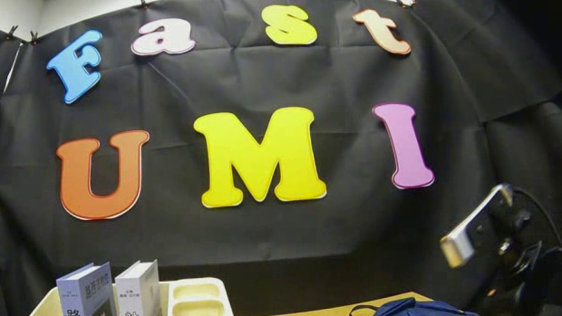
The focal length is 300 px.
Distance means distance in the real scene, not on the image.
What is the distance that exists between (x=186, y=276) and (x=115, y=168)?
0.41 meters

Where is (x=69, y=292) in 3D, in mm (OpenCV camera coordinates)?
(-254, 184, 245)

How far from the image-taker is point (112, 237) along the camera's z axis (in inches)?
25.81

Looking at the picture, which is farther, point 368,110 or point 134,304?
point 368,110

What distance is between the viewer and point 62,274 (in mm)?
583

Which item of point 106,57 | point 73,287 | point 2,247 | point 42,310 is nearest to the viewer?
point 73,287

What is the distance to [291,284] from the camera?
2.328 ft

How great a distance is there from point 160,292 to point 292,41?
3.018 feet

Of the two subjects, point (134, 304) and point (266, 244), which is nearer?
point (134, 304)

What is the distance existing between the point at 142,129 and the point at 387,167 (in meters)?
0.73

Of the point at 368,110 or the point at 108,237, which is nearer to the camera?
the point at 108,237

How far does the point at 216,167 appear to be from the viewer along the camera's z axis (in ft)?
2.51

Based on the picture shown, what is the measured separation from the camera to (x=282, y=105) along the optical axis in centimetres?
84.7

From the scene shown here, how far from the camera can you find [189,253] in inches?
26.99

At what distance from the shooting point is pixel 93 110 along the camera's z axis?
0.77m

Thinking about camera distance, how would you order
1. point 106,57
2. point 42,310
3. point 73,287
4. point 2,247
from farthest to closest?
point 106,57 > point 2,247 > point 42,310 > point 73,287

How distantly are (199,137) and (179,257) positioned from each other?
386 millimetres

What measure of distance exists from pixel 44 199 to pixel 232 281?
0.64 m

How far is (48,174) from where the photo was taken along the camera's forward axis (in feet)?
2.19

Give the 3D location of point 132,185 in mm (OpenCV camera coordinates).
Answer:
(-409, 77, 719)

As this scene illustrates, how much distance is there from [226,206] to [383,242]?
0.47m

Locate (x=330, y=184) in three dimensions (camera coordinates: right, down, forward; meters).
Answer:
(0.140, 0.076, 0.801)

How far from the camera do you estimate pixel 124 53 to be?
2.794 feet
